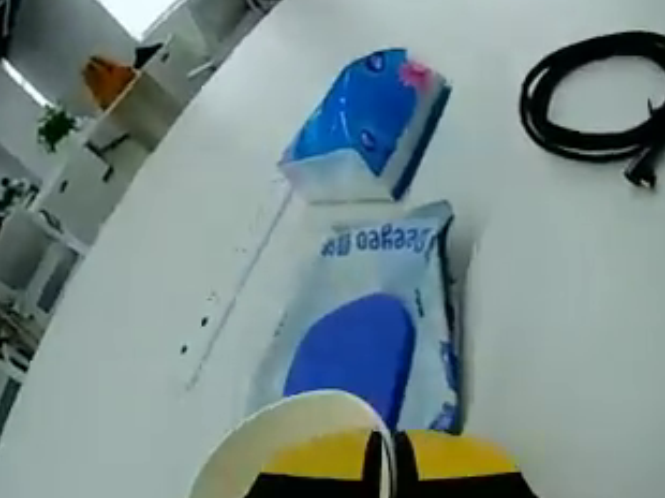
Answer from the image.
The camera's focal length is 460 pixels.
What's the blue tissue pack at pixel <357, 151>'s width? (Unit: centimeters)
About 9.1 cm, judging by the image.
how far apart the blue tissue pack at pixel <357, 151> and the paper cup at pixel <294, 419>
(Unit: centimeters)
22.7 cm or so.
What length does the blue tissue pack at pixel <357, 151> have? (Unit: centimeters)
14.8 cm or so.
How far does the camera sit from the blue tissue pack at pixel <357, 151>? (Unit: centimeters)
Maybe 32.9 cm.
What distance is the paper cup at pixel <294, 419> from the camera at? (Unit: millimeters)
That's 131 mm.
